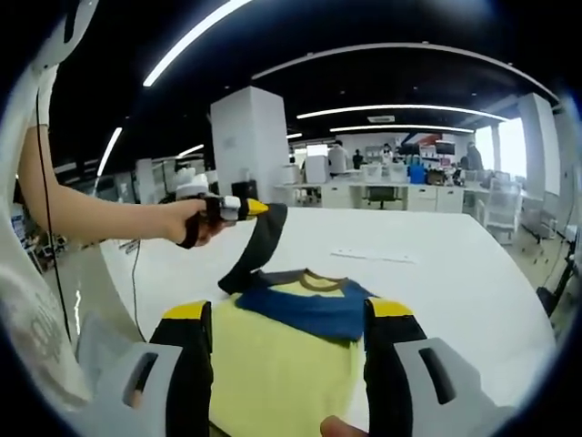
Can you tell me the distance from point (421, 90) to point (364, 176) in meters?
3.33

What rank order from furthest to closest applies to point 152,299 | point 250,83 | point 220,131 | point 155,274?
point 220,131 > point 250,83 > point 155,274 > point 152,299

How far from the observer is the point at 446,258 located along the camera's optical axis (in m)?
0.46

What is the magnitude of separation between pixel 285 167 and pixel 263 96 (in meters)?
1.49

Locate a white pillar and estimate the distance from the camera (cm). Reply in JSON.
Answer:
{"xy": [250, 146], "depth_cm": 296.7}

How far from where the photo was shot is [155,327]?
1.081ft

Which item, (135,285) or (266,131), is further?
(266,131)

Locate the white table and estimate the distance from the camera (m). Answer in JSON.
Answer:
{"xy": [437, 283], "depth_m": 0.371}

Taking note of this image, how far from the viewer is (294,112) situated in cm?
494.8

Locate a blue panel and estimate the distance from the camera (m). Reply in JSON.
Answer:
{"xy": [305, 309], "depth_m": 0.386}

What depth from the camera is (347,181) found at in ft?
8.51

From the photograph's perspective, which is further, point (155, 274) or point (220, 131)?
point (220, 131)

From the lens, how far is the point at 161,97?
8.492 ft

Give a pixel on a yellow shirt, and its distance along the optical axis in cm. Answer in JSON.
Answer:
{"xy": [274, 365], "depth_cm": 25.7}

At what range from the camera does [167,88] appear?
7.797 feet

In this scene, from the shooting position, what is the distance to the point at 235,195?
296.9 cm

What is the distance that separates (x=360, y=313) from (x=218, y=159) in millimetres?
3611

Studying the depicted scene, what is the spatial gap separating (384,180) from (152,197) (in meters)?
6.44

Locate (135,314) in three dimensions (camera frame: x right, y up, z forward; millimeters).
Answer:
(-420, -266, 361)

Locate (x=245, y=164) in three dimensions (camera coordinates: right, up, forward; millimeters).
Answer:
(-692, 914, 3096)

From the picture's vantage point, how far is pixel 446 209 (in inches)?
69.10

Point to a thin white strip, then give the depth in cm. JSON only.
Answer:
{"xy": [367, 255], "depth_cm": 59.6}
